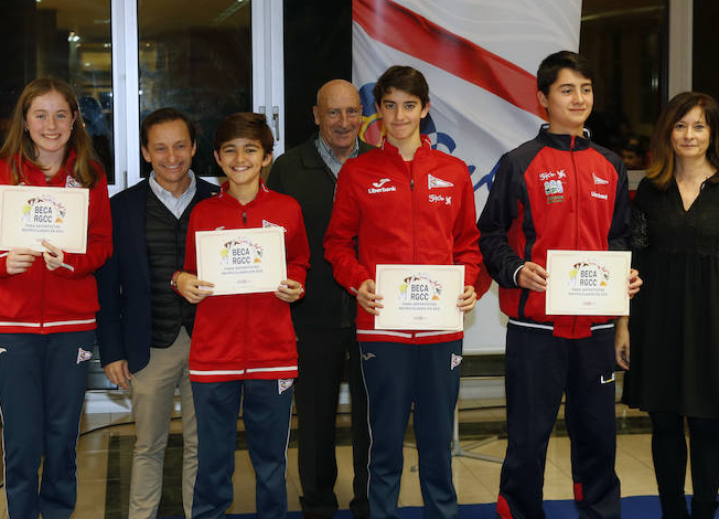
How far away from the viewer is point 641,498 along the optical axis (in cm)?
421

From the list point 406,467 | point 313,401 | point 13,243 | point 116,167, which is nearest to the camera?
point 13,243

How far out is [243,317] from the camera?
3.15 metres

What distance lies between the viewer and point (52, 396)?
3161mm

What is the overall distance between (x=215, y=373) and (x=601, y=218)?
1.44 m

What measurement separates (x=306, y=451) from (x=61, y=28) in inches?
137

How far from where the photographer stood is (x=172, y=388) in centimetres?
339

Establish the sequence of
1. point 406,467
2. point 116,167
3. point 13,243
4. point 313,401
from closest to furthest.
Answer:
1. point 13,243
2. point 313,401
3. point 406,467
4. point 116,167

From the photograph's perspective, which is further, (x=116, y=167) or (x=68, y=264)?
(x=116, y=167)

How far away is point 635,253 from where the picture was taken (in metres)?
3.46

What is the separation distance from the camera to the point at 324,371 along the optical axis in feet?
12.2

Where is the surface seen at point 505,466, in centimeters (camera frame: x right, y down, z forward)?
(52, 74, 341)

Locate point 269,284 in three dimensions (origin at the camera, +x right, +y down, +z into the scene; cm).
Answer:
(-30, 8, 307)

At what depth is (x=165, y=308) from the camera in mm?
3301

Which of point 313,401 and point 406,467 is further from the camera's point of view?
point 406,467

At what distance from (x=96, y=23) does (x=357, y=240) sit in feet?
10.9

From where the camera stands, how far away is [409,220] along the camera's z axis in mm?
3204

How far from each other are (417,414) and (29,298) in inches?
54.6

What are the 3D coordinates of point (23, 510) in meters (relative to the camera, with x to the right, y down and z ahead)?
(-1.16, 0.87, 3.18)

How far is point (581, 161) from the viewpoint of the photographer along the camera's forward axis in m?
3.28

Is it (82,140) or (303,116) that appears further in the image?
(303,116)

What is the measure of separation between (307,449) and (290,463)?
118cm

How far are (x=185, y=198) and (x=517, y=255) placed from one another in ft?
3.96
